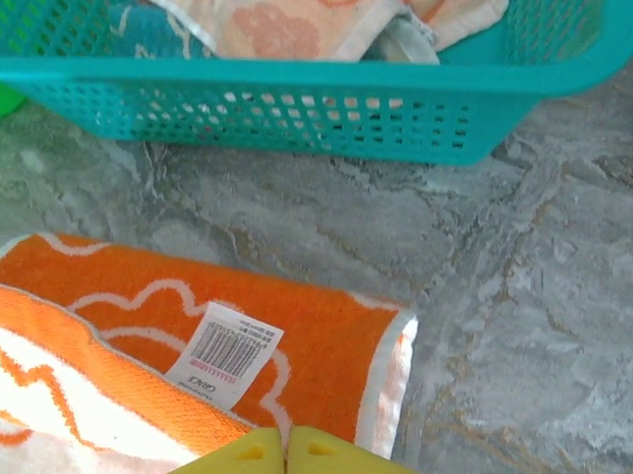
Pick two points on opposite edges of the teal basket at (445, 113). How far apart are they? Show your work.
Physical span ≈ 27.4 cm
Edge pixels: (4, 82), (599, 82)
Span in pixels = 599 - 4 = 595 px
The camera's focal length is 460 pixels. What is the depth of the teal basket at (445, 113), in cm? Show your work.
Distance = focal length × physical span / span in pixels = 460 × 27.4 / 595 = 21.2 cm
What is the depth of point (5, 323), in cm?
16.3
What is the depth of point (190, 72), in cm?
20.5
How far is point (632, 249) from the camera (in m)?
0.24
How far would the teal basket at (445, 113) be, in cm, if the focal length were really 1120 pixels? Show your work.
Distance = focal length × physical span / span in pixels = 1120 × 27.4 / 595 = 51.6 cm
